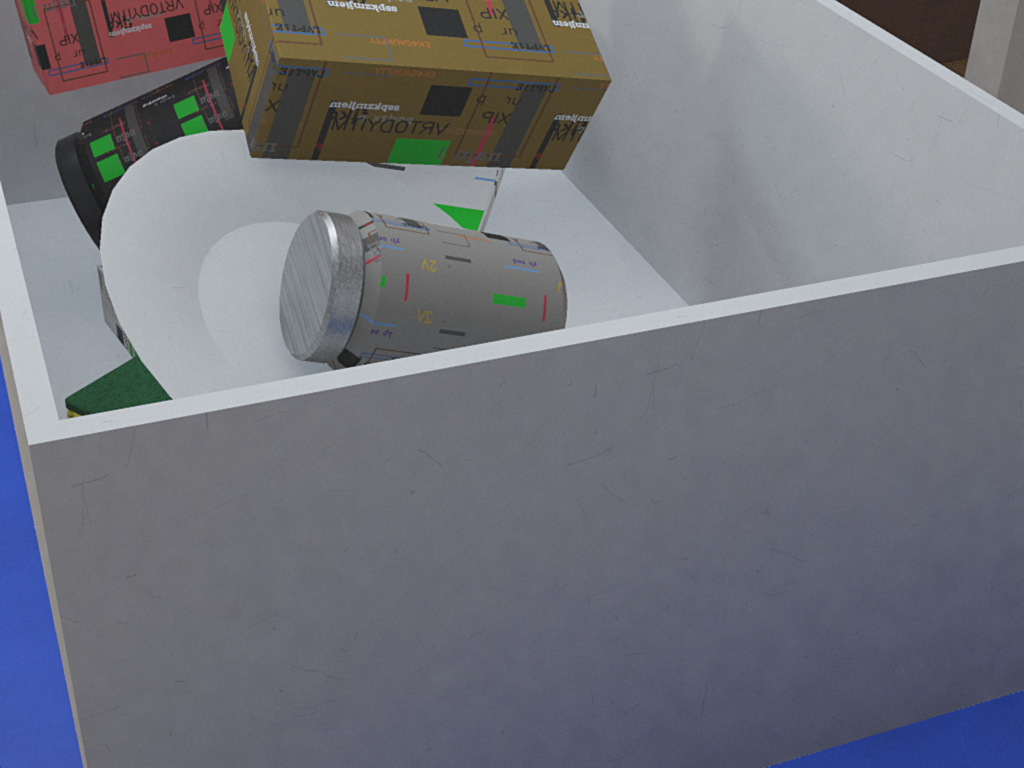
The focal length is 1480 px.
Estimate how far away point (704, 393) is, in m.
0.472
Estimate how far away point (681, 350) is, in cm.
45.9
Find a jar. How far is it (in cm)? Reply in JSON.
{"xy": [410, 289], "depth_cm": 62.1}
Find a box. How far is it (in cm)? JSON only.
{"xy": [414, 80], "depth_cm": 69.4}
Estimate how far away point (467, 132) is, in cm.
73.5
